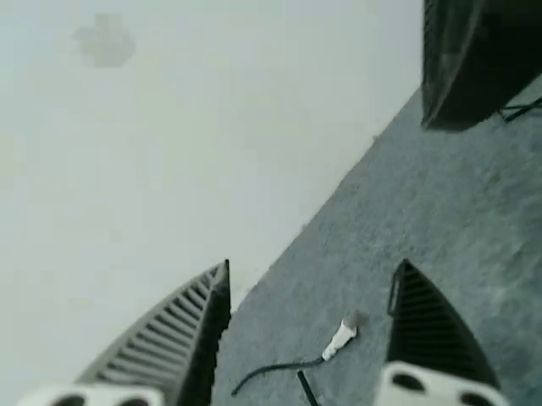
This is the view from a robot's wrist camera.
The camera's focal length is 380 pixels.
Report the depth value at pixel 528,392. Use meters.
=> Roughly 0.226 m.
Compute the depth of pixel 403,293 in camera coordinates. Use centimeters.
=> 10.3 cm.
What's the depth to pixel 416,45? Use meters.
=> Roughly 0.613 m from the viewpoint.
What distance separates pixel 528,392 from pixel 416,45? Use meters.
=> Best guess: 0.538 m.
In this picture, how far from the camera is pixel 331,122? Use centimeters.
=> Roughly 57.5 cm from the viewpoint.
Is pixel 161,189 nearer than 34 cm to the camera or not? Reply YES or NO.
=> NO.
